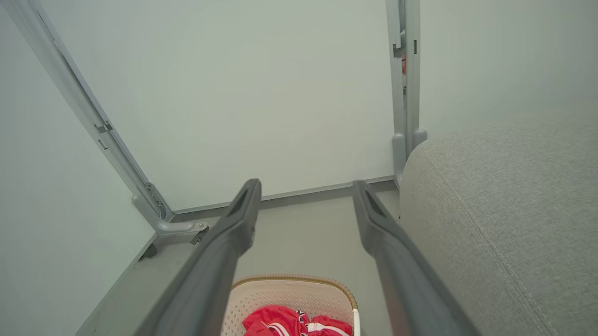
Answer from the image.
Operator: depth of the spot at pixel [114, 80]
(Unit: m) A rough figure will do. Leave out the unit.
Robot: 0.70
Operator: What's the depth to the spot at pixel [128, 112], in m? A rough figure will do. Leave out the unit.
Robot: 0.75
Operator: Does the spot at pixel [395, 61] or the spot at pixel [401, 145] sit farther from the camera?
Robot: spot at pixel [401, 145]
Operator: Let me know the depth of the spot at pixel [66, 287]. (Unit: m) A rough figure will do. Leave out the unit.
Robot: 0.55
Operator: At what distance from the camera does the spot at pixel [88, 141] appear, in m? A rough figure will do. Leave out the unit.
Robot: 0.66
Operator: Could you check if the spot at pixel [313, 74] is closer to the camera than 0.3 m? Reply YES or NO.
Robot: NO.
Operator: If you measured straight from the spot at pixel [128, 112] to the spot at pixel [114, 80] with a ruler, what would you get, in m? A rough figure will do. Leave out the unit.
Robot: 0.10
